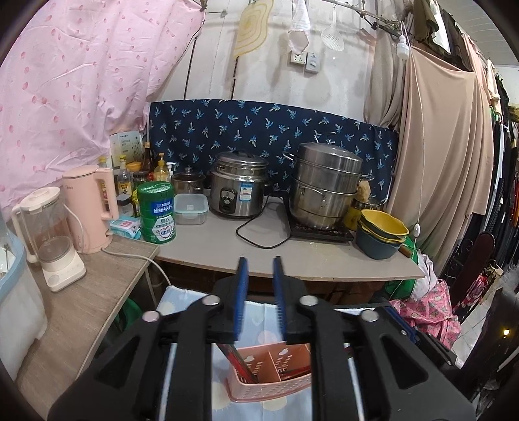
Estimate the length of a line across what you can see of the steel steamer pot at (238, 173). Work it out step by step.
Real size: about 24.2 cm
Opposite edges: (211, 183), (267, 185)
Apparent size = sqrt((267 - 211)^2 + (185 - 183)^2) = 56 px
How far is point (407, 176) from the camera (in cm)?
88.9
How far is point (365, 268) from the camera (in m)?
0.65
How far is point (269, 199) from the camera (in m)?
1.15
